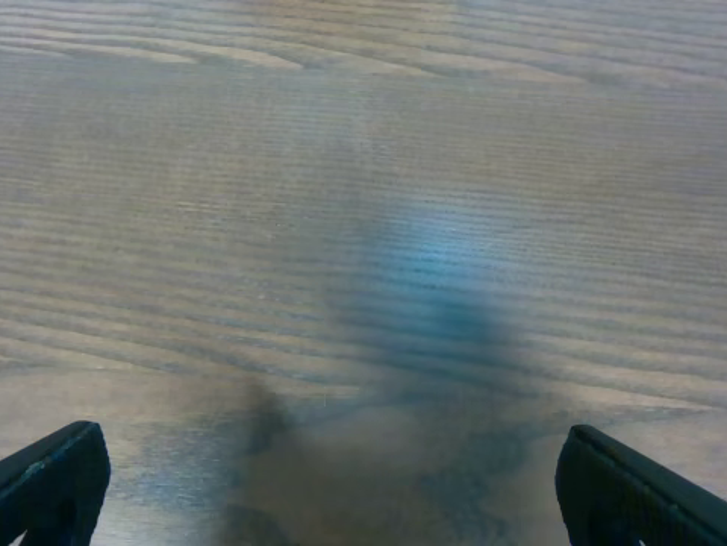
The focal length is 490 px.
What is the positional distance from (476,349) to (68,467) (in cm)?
14.9

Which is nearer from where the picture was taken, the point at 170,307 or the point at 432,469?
the point at 432,469

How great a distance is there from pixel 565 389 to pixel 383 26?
0.746ft

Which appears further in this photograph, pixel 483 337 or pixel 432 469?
pixel 483 337

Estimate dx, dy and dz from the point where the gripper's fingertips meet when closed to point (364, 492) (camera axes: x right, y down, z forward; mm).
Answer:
(8, 41, 73)

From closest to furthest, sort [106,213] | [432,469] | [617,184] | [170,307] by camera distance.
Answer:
[432,469] → [170,307] → [106,213] → [617,184]

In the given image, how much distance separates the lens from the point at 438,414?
0.598 ft

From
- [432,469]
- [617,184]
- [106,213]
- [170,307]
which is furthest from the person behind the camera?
[617,184]

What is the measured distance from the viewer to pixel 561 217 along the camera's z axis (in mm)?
231

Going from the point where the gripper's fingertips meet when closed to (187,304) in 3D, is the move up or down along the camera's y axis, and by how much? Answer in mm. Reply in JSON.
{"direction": "up", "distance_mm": 21}

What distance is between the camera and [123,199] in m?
0.221

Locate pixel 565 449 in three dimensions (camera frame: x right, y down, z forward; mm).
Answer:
(38, 33, 95)

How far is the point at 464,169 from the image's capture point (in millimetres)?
242

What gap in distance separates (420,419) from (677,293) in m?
0.124

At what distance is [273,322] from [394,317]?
49 millimetres

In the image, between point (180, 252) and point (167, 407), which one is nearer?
point (167, 407)

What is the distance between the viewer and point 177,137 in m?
0.242

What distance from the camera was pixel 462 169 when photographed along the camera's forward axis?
24.2cm

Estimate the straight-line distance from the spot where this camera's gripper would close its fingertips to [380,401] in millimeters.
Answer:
91

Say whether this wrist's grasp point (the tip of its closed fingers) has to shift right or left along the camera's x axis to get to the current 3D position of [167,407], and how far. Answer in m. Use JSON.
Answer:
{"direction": "left", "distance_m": 0.065}

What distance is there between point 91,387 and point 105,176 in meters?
0.104

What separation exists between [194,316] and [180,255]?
0.100 ft

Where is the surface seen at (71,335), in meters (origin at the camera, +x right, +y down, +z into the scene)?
(-0.116, 0.025, 0.187)

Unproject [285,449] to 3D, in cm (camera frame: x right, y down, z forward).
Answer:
(-2.8, 6.3, 17.2)

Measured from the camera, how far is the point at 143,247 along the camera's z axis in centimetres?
20.9

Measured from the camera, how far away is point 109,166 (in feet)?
0.757

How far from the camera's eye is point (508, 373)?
0.192 metres
